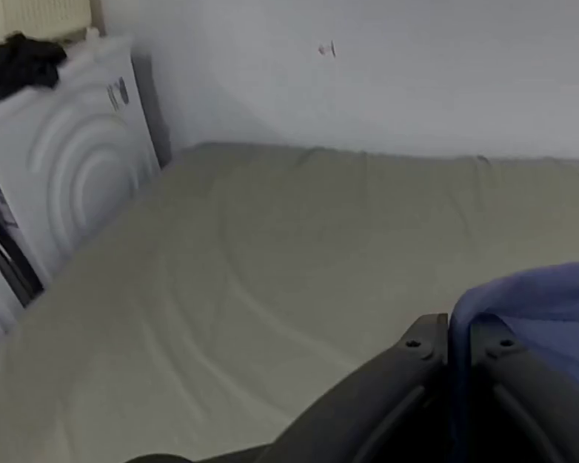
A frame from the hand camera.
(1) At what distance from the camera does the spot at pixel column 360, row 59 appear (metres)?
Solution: ~1.050 metres
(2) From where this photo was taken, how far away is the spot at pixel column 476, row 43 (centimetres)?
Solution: ~90.1 centimetres
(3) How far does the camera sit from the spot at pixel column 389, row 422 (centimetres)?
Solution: ~7.4 centimetres
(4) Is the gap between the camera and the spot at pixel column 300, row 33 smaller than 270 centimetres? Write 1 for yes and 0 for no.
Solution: 1
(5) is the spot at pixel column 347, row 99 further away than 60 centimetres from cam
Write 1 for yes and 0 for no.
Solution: 1
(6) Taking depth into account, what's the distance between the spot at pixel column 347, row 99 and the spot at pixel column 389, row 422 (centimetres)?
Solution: ~114.4 centimetres
